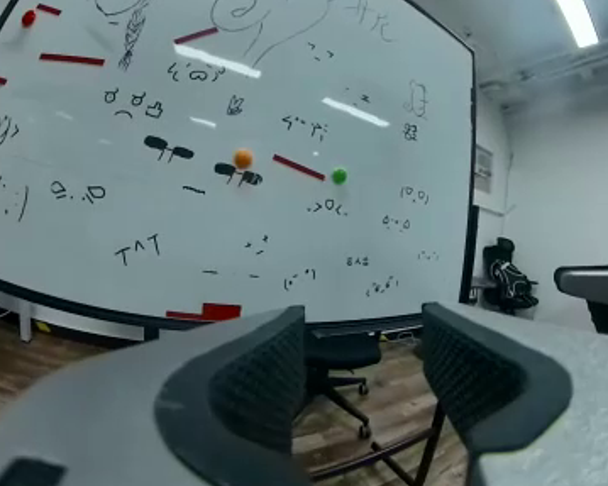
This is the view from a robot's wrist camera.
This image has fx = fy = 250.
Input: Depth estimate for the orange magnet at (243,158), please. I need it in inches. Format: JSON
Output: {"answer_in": 16.9}
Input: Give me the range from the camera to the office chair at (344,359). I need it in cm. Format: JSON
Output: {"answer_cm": 114.7}
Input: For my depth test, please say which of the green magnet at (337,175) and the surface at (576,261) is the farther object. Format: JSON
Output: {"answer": "surface at (576,261)"}
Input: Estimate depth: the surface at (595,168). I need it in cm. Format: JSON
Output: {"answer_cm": 168.6}
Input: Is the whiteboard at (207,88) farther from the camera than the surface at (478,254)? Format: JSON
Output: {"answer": false}
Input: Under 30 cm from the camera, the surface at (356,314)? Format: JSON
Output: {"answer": false}
